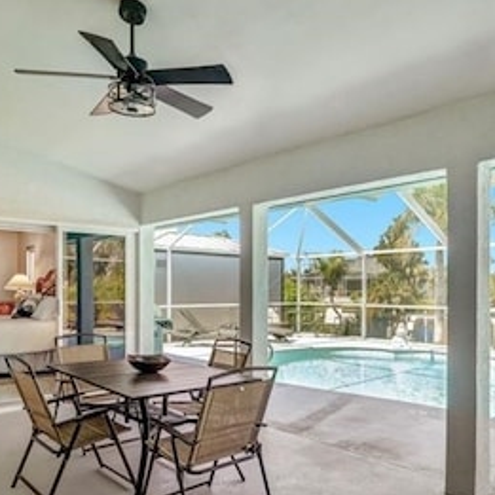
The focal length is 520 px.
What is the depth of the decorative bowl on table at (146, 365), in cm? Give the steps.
Opposite edges: (128, 361), (170, 362)
Physical size ≈ 28.1 cm
Apparent size = √((170 - 128)² + (362 - 361)²) = 42 px
Depth = focal length × physical size / apparent size = 520 × 28.1 / 42 = 347.9 cm
